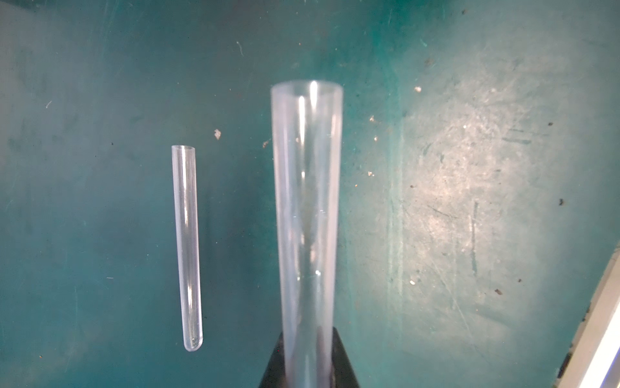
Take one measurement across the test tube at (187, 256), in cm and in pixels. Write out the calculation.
True span ≈ 15.6 cm
Edges: (183, 145), (191, 351)
Span in the image = sqrt((191 - 183)^2 + (351 - 145)^2) = 206 px
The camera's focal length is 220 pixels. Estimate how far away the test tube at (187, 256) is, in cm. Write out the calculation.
Distance from the camera = focal length * true span / span in the image = 220 * 15.6 / 206 = 16.7 cm
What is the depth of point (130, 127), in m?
0.173
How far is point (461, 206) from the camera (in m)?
0.136
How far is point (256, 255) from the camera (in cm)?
16.4
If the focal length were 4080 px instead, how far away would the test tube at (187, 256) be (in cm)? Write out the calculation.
Distance from the camera = focal length * true span / span in the image = 4080 * 15.6 / 206 = 309.0 cm
